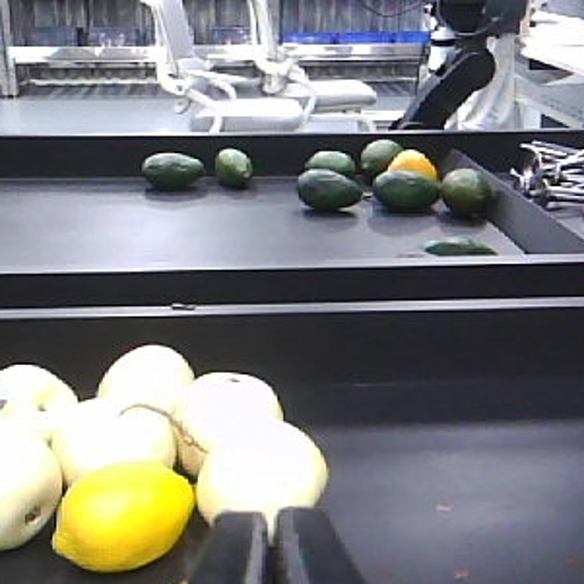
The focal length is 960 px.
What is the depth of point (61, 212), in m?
1.381
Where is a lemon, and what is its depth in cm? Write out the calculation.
Location: (123, 517)
Edges: (59, 517), (189, 517)
Size in the image = 189 - 59 = 130 px
Real size ≈ 8.0 cm
Distance = focal length × real size / size in the image = 960 × 8.0 / 130 = 59.1 cm
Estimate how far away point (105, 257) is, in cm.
119.1
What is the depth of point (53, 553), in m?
0.620
